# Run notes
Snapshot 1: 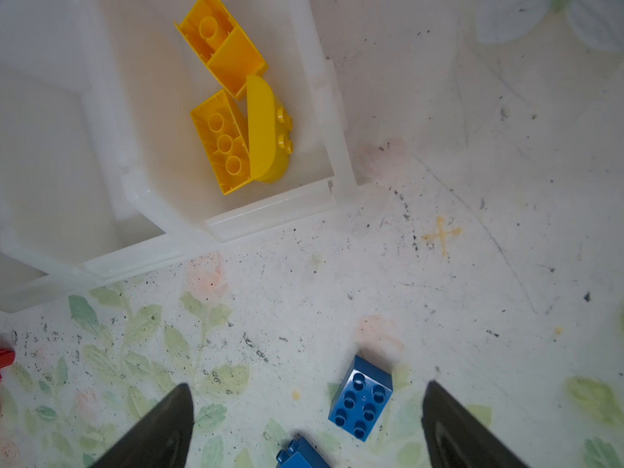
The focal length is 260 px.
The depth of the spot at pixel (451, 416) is 0.07 m.
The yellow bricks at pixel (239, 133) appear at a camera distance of 0.20 m.
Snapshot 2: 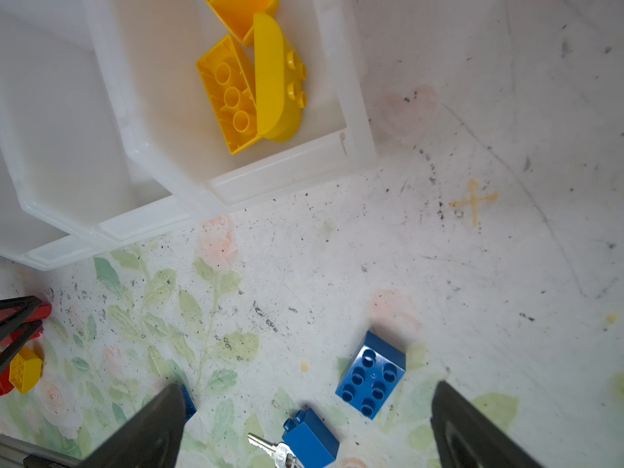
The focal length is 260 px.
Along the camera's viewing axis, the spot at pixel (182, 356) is 0.27 m out.
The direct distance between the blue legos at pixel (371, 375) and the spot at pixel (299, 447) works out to 0.10 m.
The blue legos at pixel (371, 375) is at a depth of 0.18 m.
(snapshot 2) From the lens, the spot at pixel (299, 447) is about 0.22 m away.
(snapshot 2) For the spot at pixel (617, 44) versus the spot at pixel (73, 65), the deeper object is the spot at pixel (73, 65).
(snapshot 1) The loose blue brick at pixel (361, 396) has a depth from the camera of 0.19 m.
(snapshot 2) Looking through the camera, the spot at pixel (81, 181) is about 0.21 m away.
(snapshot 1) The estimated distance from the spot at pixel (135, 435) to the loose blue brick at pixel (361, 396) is 0.16 m.
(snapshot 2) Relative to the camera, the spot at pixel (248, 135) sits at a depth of 0.19 m.
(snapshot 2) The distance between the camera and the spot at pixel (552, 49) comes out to 0.14 m.
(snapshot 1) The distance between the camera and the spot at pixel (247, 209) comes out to 0.17 m.
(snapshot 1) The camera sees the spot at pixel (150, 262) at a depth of 0.21 m.
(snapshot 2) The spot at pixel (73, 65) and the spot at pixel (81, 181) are 0.10 m apart.
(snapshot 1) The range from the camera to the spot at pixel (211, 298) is 0.24 m.
